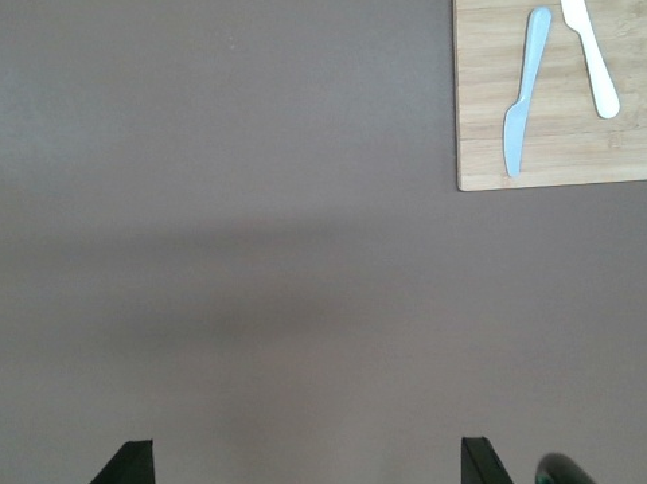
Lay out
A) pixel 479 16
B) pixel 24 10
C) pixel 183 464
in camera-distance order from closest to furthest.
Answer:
1. pixel 479 16
2. pixel 24 10
3. pixel 183 464

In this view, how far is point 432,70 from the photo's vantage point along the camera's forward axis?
559mm

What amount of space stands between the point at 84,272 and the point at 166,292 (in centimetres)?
10.0

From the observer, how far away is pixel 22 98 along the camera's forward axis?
1.946 feet

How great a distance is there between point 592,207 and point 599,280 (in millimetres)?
86

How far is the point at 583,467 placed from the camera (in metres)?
0.627

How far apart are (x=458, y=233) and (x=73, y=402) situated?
1.699 feet

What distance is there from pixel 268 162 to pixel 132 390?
331 mm

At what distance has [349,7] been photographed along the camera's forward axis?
553 mm

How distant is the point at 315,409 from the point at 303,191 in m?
0.268

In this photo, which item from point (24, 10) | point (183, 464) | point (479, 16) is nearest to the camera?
point (479, 16)

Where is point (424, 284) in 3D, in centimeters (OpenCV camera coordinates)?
(11.7, 4.9, 60.1)

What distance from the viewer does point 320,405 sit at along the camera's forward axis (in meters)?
0.635

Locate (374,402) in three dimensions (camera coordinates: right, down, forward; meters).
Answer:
(0.063, 0.197, 0.630)

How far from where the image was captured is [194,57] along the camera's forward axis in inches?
22.56

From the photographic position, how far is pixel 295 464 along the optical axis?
652 mm

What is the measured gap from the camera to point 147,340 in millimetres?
635

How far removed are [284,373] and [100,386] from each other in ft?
0.762

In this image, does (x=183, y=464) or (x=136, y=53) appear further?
(x=183, y=464)

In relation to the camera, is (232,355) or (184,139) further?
(232,355)

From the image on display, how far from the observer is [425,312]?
60.6 cm

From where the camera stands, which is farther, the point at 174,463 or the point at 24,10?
the point at 174,463

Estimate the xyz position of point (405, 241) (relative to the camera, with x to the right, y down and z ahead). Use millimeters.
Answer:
(94, 0, 593)
